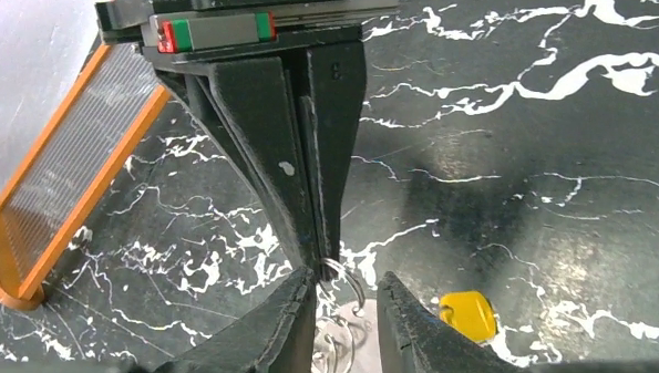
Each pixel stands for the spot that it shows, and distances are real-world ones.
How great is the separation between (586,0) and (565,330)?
0.571 ft

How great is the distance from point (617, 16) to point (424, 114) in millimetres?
110

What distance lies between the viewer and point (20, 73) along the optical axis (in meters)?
0.605

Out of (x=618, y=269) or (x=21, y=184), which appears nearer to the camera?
(x=618, y=269)

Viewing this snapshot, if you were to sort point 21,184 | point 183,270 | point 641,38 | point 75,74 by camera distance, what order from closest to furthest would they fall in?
point 641,38 → point 183,270 → point 21,184 → point 75,74

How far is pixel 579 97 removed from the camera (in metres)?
0.235

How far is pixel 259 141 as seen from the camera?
0.146m

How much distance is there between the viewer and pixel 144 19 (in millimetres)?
151

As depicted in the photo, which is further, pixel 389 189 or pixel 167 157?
pixel 167 157

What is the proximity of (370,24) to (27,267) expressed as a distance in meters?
0.398

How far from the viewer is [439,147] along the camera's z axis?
27.1 centimetres

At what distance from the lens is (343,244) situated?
11.17 inches

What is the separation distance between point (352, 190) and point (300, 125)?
0.475 ft

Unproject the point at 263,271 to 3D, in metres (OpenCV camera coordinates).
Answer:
(-0.043, 0.056, 0.313)

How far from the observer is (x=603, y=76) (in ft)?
0.760

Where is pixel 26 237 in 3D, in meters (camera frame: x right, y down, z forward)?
(-0.310, 0.053, 0.498)

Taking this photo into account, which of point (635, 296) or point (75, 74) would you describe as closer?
point (635, 296)

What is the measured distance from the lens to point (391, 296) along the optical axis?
0.114 metres

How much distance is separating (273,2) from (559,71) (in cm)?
17.2

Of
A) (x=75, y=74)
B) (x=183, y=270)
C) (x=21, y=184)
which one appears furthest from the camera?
(x=75, y=74)

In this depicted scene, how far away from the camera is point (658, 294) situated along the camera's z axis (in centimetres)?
18.3

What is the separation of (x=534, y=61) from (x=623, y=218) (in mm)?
100

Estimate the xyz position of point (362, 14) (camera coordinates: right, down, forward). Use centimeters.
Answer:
(1.1, -5.6, 16.1)
